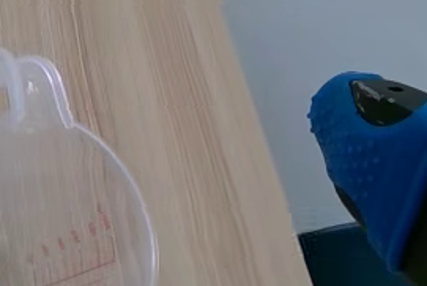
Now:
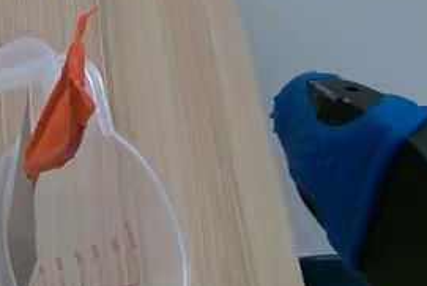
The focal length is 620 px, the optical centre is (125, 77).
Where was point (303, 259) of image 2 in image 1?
[302, 236]
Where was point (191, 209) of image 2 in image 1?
[181, 195]
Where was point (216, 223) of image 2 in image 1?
[208, 206]
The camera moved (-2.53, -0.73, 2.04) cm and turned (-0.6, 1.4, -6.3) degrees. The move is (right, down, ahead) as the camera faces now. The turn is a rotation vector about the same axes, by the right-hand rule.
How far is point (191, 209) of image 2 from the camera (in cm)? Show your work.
Match in image 1: (181, 195)
Lens distortion: small
With the camera's turn undone = (181, 195) rotated by (0.6, -1.4, 6.3) degrees = (153, 193)
Parallax in x = 153 - 191 = -38 px
Pixels from centre = 153 - 125 = 28 px
Depth = (focal length × move right - pixels from centre × move ahead) / parallax = (620 × (-2.53) - 28 × 2.04) / (-38) = (-1568.6 - 57.12) / (-38) = -1625.72 / (-38) = 42.8 cm
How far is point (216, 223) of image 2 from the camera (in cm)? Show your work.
Match in image 1: (208, 206)
Lens distortion: small
With the camera's turn undone = (208, 206) rotated by (0.6, -1.4, 6.3) degrees = (178, 206)
Parallax in x = 178 - 216 = -38 px
Pixels from centre = 178 - 125 = 53 px
Depth = (focal length × move right - pixels from centre × move ahead) / parallax = (620 × (-2.53) - 53 × 2.04) / (-38) = (-1568.6 - 108.12) / (-38) = -1676.72 / (-38) = 44.1 cm
